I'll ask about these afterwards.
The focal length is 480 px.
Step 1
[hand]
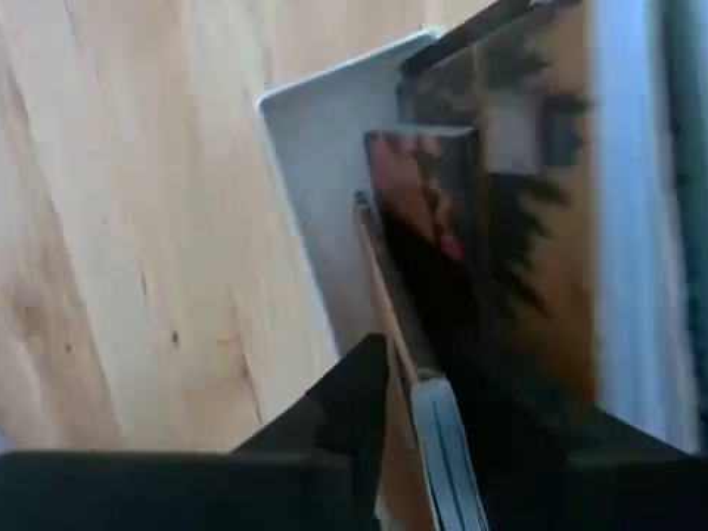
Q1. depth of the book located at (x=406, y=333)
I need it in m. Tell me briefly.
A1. I'd say 0.112 m.

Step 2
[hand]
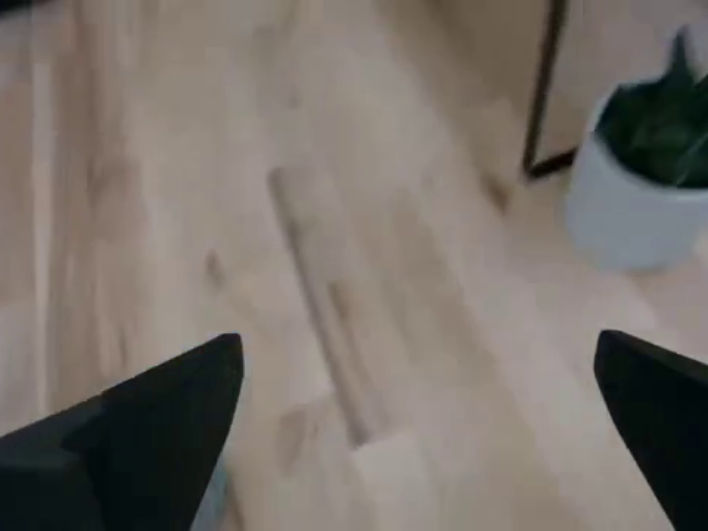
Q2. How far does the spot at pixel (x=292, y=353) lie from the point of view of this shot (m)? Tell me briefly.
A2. Roughly 0.282 m.

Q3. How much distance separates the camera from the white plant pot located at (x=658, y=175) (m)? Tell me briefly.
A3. Approximately 0.197 m.

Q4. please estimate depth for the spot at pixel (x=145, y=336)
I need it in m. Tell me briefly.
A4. Looks like 0.307 m.

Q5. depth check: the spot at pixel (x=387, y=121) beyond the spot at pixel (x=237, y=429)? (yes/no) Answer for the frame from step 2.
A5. Yes

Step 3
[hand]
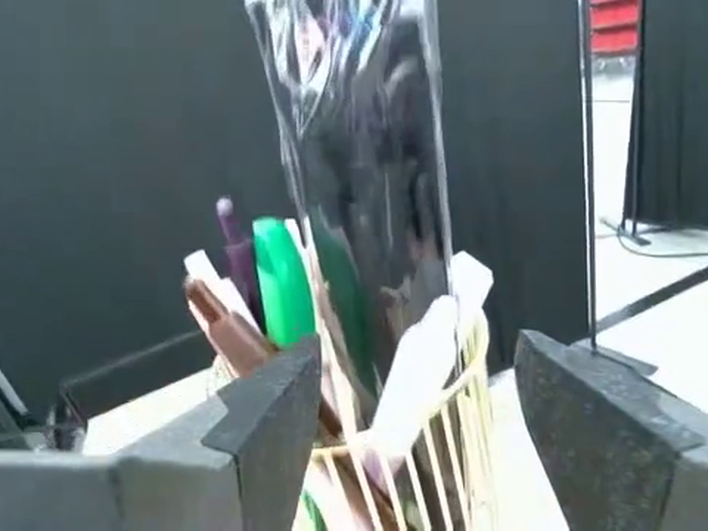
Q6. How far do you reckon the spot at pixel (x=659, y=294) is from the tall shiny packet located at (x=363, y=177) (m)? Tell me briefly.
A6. 2.239 m or so.

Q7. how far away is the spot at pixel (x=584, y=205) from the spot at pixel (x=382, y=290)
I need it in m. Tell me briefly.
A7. My estimate is 1.549 m.

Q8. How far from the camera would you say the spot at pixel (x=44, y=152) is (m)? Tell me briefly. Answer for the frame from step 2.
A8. It's 0.402 m away.

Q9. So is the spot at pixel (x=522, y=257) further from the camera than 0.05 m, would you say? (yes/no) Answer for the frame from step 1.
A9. Yes

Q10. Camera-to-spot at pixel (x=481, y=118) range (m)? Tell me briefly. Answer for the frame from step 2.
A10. Approximately 0.328 m.

